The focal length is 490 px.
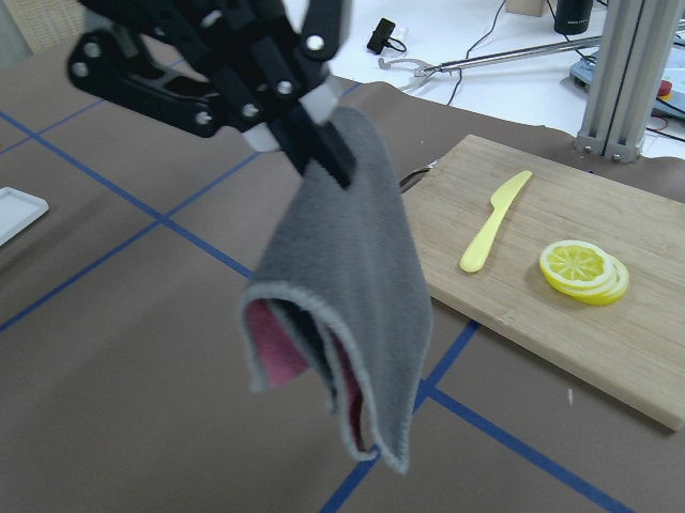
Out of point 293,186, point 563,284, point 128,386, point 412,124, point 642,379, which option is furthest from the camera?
point 412,124

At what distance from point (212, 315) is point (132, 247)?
0.558ft

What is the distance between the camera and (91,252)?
59.8cm

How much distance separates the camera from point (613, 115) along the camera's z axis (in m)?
0.549

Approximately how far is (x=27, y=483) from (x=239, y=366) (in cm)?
19.0

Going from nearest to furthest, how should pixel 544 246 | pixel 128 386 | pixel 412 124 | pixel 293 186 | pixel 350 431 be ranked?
pixel 350 431 < pixel 128 386 < pixel 544 246 < pixel 293 186 < pixel 412 124

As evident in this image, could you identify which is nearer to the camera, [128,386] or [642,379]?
[642,379]

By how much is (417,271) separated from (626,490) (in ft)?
0.762

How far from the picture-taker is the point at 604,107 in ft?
1.802

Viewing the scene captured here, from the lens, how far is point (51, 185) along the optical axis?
0.720 metres

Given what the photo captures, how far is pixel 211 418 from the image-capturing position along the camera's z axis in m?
0.418

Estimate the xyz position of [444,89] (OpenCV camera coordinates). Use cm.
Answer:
(20.5, -33.7, 100.6)

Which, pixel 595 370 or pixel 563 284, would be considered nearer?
pixel 595 370

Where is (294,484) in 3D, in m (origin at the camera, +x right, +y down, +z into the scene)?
(-0.037, 0.172, 0.369)

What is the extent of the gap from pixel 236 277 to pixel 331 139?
1.154ft

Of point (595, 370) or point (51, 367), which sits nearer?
point (595, 370)

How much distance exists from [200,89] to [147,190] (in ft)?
1.672

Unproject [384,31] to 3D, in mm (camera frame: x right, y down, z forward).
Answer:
(98, -533, 1179)

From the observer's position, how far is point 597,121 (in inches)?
22.15

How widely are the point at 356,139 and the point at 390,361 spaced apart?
0.107m

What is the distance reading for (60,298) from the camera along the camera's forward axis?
0.549m

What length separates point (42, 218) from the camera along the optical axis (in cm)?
66.4

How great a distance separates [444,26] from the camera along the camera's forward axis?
1.223m
